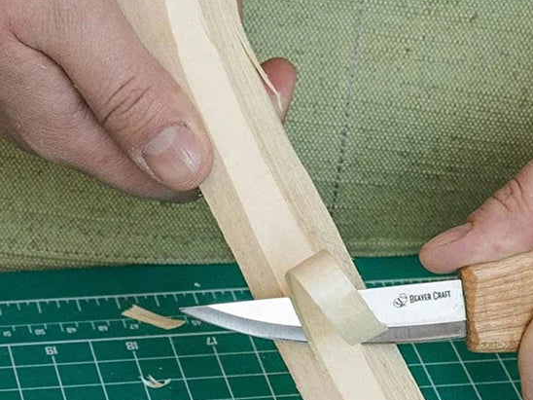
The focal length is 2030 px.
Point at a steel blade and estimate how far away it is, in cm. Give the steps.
Pixel: (383, 302)
Endpoints: (183, 311), (463, 309)
Size in the image = √((463 - 183)² + (311 - 309)²) = 280 px
True size ≈ 7.9 cm
Depth = focal length × true size / size in the image = 2030 × 7.9 / 280 = 57.3 cm
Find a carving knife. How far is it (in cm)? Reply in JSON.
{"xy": [426, 304], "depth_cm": 57.8}
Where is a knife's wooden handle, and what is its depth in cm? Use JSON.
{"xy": [510, 295], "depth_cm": 58.8}
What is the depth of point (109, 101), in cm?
57.5
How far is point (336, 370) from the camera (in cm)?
57.2
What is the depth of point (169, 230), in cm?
71.8
